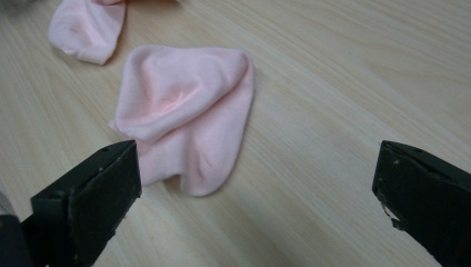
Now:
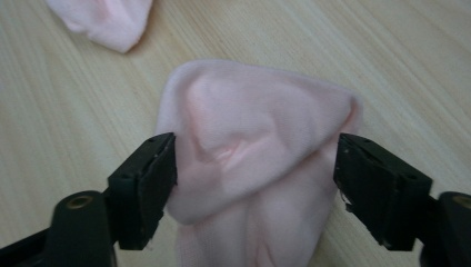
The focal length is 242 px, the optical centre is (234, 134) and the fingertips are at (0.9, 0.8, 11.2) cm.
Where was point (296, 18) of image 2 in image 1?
[214, 26]
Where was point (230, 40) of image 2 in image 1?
[171, 44]
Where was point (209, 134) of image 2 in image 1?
[158, 89]
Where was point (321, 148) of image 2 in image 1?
[233, 90]
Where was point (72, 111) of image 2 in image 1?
[68, 106]
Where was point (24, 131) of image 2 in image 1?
[33, 125]
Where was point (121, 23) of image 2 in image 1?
[99, 46]
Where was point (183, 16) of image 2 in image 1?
[142, 37]
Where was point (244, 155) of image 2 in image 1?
[183, 102]
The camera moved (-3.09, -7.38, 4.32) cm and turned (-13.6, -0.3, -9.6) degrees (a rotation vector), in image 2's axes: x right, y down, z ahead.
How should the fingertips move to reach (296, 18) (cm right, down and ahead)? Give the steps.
Same point in image 1: (214, 26)
Lens distortion: small
Corrected for the turn = (214, 26) rotated by (13.6, 0.3, 9.6) degrees = (239, -55)
Shift in y = -55 - 18 = -73 px
Pixels from centre = -55 - 134 = -189 px
Depth = (focal length * move down - pixels from centre * move ahead) / shift = (242 * (-7.38) - (-189) * 4.32) / (-73) = (-1785.96 - (-816.48)) / (-73) = -969.48 / (-73) = 13.3 cm
Right of the camera = (x - centre x) * depth / focal length = (296 - 234) * 13.3 / 242 = 3.4 cm
Down from the camera = (y - centre y) * depth / focal length = (18 - 134) * 13.3 / 242 = -6.4 cm
Offset = (right, down, depth) - fingertips = (3.4, -6.4, 13.3) - (0.9, 0.8, 11.2) = (2.5, -7.2, 2.1) cm
If I closed now, would that point be between the fingertips? no
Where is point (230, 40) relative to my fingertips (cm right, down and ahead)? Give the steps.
Same point in image 1: (171, 44)
Lens distortion: small
Corrected for the turn = (171, 44) rotated by (13.6, 0.3, 9.6) degrees = (187, -40)
Shift in y = -40 - 40 = -80 px
Pixels from centre = -40 - 134 = -174 px
Depth = (focal length * move down - pixels from centre * move ahead) / shift = (242 * (-7.38) - (-174) * 4.32) / (-80) = (-1785.96 - (-751.68)) / (-80) = -1034.28 / (-80) = 12.9 cm
Right of the camera = (x - centre x) * depth / focal length = (230 - 234) * 12.9 / 242 = -0.2 cm
Down from the camera = (y - centre y) * depth / focal length = (40 - 134) * 12.9 / 242 = -5.0 cm
Offset = (right, down, depth) - fingertips = (-0.2, -5.0, 12.9) - (0.9, 0.8, 11.2) = (-1.1, -5.8, 1.7) cm
If I closed now, would that point be between the fingertips? no
